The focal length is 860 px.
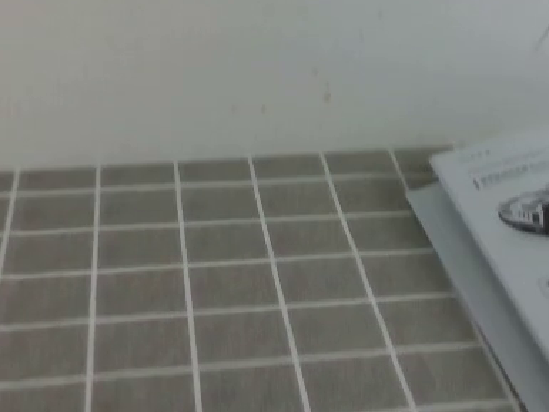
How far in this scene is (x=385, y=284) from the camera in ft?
1.56

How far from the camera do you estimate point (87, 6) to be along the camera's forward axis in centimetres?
49.3

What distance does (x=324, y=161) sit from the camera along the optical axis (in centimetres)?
58.2

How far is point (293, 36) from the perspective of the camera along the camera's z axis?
0.53 m

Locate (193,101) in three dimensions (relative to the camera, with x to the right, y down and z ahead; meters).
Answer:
(-0.052, -0.066, 0.548)

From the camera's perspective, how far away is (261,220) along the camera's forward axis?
525 mm

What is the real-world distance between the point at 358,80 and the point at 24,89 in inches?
8.14

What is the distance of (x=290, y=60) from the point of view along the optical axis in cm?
53.9

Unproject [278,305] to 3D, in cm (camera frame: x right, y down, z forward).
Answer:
(0.2, 5.3, 46.1)

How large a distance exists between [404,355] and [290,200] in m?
0.15

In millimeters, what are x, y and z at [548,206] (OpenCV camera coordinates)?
(155, 0, 484)

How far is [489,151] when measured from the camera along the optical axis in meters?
0.54

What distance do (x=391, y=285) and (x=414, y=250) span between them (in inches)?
1.42

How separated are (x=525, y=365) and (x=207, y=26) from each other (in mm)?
264

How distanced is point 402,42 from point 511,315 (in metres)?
0.19

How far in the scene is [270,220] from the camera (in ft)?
1.72

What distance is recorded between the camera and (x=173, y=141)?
0.57 metres

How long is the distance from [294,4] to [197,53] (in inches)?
2.61
